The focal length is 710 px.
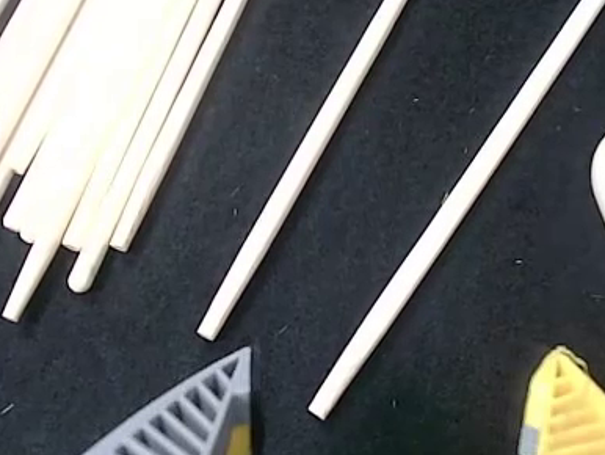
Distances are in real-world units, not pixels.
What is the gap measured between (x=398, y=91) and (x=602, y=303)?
0.073 m

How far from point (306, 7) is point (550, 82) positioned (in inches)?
2.71

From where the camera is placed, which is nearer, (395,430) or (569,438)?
(569,438)

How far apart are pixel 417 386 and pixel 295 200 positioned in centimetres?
5.5

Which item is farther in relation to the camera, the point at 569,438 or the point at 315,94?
the point at 315,94

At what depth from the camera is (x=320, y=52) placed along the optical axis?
0.641 ft

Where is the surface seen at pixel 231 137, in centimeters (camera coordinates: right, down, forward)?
(-1.9, -2.4, 18.8)

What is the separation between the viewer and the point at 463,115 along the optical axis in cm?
18.4

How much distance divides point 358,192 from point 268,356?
0.153 feet

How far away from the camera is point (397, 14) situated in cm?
19.7

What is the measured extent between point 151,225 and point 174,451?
0.085m

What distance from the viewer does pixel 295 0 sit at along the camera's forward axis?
20.3 centimetres

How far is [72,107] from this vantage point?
194mm

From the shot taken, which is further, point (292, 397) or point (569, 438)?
point (292, 397)

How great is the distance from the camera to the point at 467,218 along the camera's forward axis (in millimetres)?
173

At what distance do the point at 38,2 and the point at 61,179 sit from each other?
5.9cm

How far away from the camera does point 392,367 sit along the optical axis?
161 mm

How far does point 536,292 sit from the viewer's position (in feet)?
0.541

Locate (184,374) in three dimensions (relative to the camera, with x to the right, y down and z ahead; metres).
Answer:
(-0.028, 0.034, 0.165)

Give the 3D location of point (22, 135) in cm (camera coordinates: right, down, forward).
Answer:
(-7.5, -2.4, 19.2)

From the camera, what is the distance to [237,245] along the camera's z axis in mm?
176
